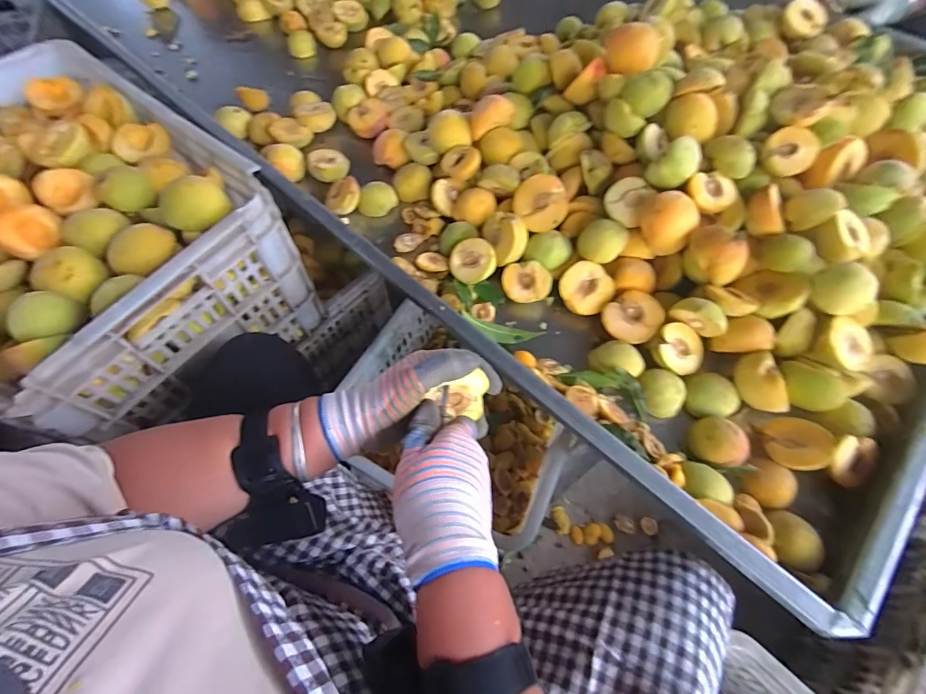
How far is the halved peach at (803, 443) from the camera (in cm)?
46.8
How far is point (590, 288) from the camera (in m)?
0.554
